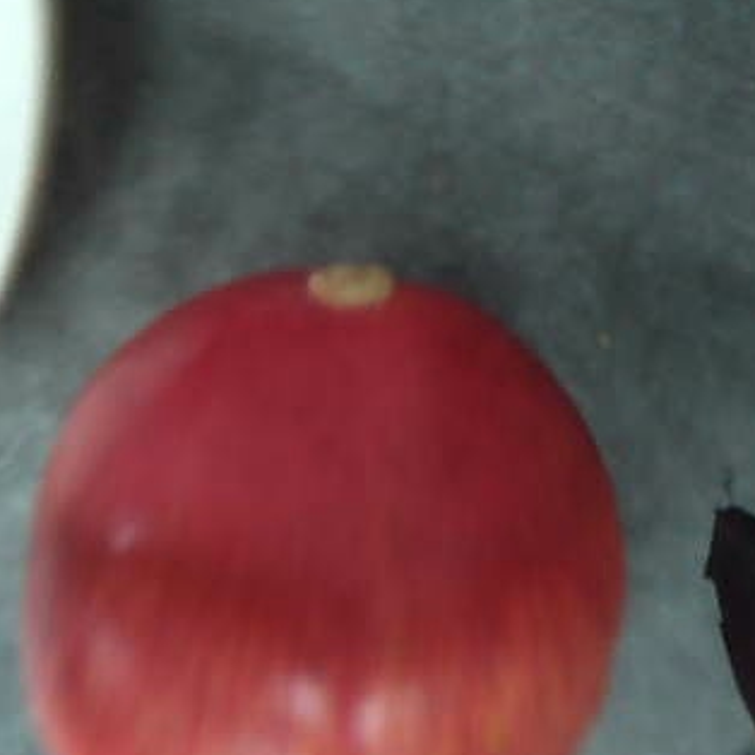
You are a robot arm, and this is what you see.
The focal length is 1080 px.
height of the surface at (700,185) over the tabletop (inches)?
about 0.0 inches
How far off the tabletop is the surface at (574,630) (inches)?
about 2.5 inches
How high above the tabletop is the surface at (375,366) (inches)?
about 2.1 inches
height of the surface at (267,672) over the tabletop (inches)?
about 3.4 inches
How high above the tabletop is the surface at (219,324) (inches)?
about 2.0 inches
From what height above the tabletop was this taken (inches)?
about 6.9 inches
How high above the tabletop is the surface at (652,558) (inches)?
about 0.0 inches
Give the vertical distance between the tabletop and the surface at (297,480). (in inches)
about 2.8 inches
